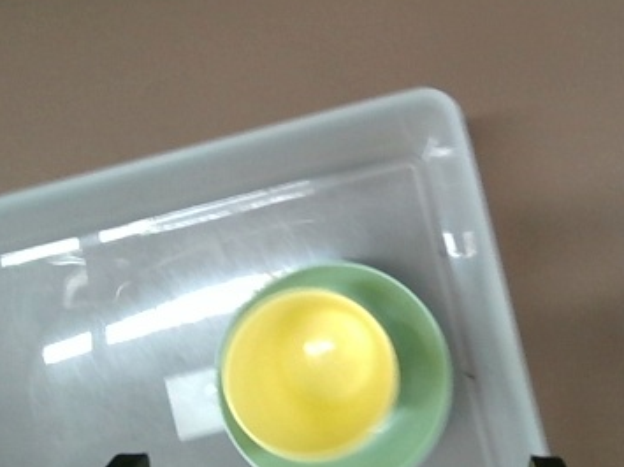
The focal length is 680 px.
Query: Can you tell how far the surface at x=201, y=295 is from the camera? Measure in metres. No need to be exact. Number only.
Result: 0.40
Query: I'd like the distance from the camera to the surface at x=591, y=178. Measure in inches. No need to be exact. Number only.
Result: 15
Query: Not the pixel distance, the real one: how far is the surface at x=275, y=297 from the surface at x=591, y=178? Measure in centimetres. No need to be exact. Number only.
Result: 20
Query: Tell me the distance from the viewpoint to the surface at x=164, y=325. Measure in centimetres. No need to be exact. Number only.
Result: 40
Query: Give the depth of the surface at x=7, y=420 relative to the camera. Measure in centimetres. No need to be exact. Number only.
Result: 41
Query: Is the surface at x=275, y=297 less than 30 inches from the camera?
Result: yes
